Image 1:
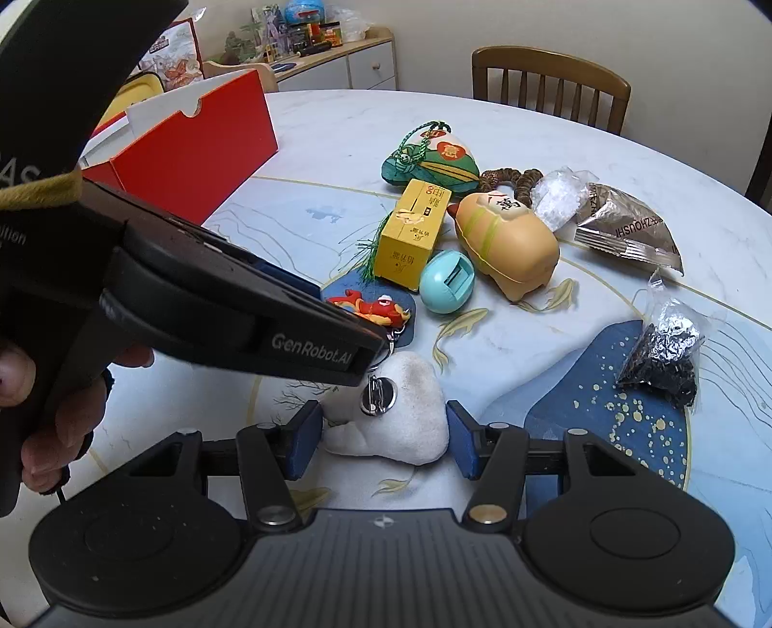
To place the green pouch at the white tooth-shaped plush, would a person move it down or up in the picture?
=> down
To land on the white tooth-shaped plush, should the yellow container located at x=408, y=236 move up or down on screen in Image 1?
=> down
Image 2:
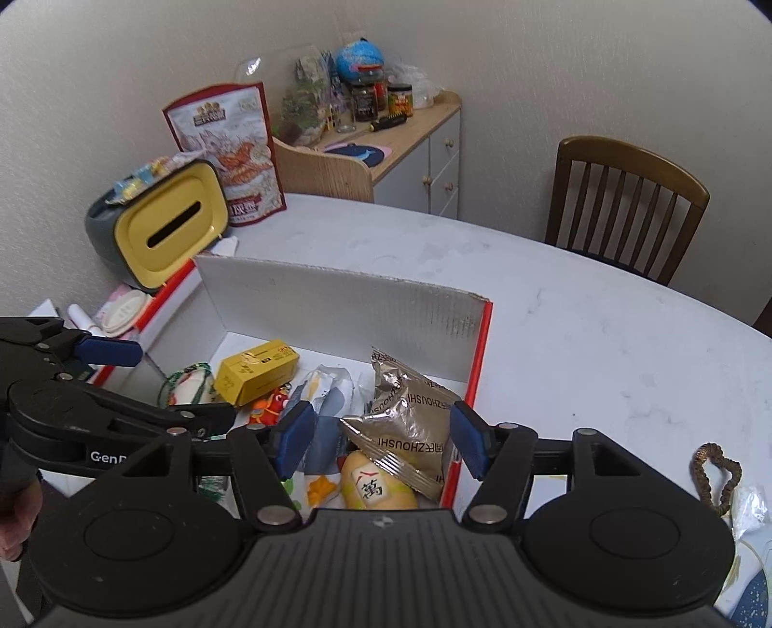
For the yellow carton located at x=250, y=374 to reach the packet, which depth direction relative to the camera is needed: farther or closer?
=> farther
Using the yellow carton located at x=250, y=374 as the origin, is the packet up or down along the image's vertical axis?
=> up
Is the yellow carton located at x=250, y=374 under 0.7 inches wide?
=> no
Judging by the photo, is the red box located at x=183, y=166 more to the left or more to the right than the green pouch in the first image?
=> left
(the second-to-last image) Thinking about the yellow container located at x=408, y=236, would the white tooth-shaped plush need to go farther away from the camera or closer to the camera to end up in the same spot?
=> farther
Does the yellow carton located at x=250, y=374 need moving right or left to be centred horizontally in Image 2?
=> right
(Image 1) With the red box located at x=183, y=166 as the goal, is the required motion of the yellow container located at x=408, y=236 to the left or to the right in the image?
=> left
